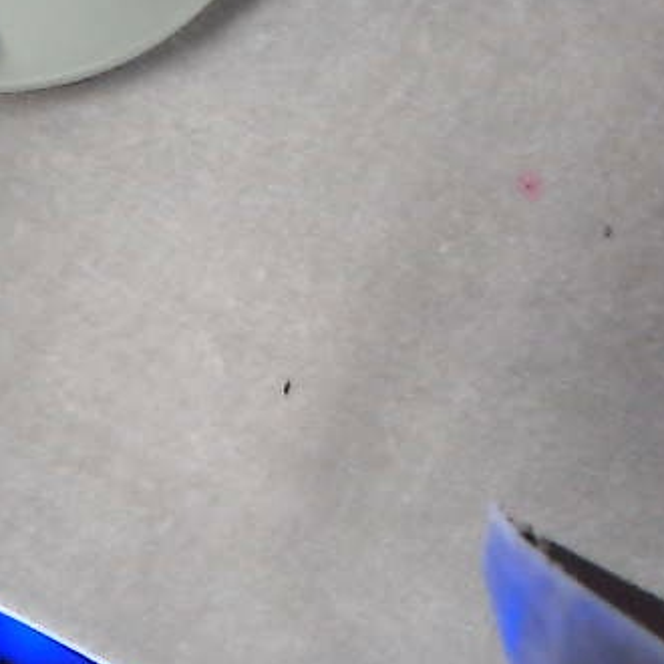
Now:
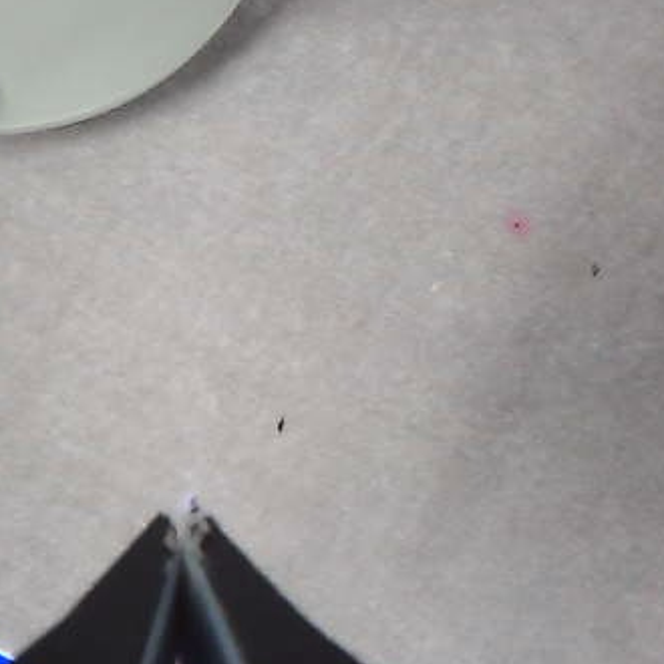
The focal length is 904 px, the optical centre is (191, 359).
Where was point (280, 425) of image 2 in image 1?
[287, 388]
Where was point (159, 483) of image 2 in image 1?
[164, 445]
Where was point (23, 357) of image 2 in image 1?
[28, 318]
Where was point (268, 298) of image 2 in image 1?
[275, 260]
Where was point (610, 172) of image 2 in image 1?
[625, 131]
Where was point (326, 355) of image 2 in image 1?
[334, 317]
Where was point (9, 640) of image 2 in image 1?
[14, 600]
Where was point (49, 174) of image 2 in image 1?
[54, 132]
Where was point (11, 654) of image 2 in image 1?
[16, 614]
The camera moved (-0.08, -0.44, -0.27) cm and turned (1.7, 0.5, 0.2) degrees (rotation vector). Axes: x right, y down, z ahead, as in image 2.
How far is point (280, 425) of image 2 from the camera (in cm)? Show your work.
Same point in image 1: (287, 388)
Lens distortion: small
Corrected for the turn = (287, 388) rotated by (-1.7, -0.5, -0.2) degrees = (279, 415)
Disparity in y = 415 - 425 = -10 px
Pixels from centre = 415 - 359 = 56 px
Depth = (focal length · move down - pixels from centre · move ahead) / disparity = (904 · (-0.44) - 56 · (-0.27)) / (-10) = (-397.76 - (-15.12)) / (-10) = -382.64 / (-10) = 38.3 cm
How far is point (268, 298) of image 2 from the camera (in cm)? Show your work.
Same point in image 1: (275, 260)
Lens distortion: small
Corrected for the turn = (275, 260) rotated by (-1.7, -0.5, -0.2) degrees = (267, 287)
Disparity in y = 287 - 298 = -11 px
Pixels from centre = 287 - 359 = -72 px
Depth = (focal length · move down - pixels from centre · move ahead) / disparity = (904 · (-0.44) - (-72) · (-0.27)) / (-11) = (-397.76 - 19.44) / (-11) = -417.2 / (-11) = 37.9 cm
